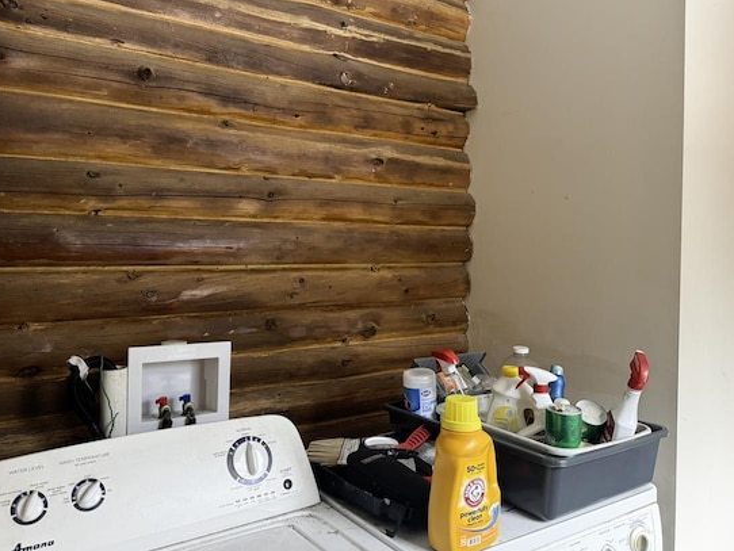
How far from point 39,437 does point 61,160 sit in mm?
648

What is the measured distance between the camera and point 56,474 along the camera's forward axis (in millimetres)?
1130

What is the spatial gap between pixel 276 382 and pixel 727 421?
1.28 m

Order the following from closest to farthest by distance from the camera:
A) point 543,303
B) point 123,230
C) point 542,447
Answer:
point 542,447 → point 123,230 → point 543,303

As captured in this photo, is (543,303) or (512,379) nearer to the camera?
(512,379)

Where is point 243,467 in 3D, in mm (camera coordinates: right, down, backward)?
(-261, 405, -1286)

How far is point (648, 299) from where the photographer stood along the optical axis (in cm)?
159

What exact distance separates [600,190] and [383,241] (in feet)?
2.19

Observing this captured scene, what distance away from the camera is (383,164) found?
1911 mm

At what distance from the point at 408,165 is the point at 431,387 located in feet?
2.55

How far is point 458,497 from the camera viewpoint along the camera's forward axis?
42.4 inches

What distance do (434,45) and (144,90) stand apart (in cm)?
99

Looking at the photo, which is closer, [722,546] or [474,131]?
[722,546]

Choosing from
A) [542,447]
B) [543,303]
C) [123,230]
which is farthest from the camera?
[543,303]

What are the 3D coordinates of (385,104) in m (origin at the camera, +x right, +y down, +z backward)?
(0.06, -0.55, -1.91)

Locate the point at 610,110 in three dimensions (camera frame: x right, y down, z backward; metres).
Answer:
(0.69, -0.47, -1.67)

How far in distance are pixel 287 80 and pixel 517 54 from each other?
2.53ft

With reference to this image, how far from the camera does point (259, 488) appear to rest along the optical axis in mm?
1281

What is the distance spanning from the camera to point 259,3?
1.66m

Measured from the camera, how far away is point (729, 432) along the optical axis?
5.54 feet

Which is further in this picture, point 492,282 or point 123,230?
point 492,282

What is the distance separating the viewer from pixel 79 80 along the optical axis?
1.41 metres

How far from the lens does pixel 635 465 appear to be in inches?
53.6
